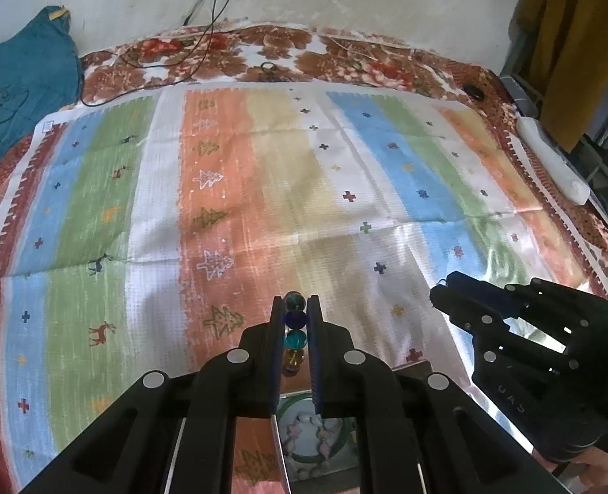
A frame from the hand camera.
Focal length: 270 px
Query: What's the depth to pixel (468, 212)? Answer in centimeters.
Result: 41
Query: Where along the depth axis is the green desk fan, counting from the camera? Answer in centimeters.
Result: not in frame
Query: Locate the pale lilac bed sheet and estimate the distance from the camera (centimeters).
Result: can't see any pale lilac bed sheet
